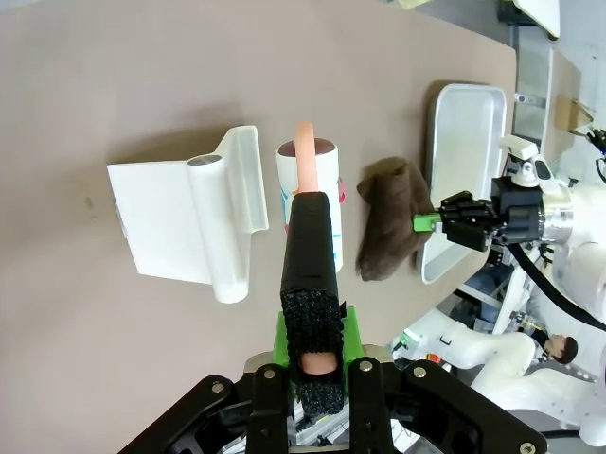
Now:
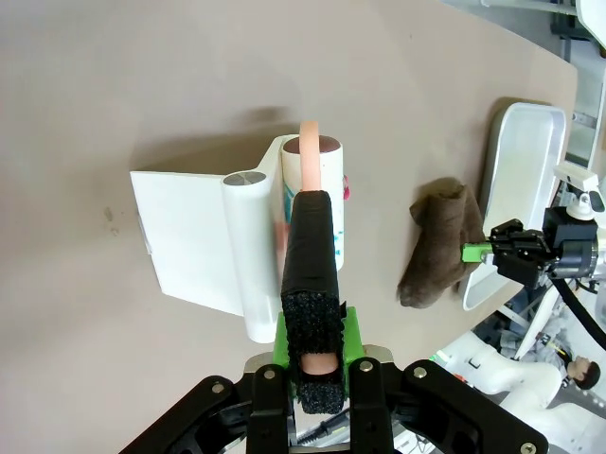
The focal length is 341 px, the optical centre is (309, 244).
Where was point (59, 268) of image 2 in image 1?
[47, 257]
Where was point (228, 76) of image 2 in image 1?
[185, 79]
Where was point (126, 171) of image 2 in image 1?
[103, 166]
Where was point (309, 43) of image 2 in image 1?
[252, 47]
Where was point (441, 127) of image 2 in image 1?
[379, 111]
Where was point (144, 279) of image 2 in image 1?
[122, 263]
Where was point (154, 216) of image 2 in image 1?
[129, 202]
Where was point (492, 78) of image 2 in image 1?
[425, 64]
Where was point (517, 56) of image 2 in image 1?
[449, 42]
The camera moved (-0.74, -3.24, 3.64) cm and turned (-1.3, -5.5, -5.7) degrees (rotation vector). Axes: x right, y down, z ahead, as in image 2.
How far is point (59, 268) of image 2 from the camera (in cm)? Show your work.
In image 1: (47, 257)
Lens distortion: too large to triangulate
Estimated depth ~ 20.6 cm
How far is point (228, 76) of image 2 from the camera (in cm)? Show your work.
In image 1: (185, 79)
Lens distortion: too large to triangulate
Estimated depth ~ 21.6 cm
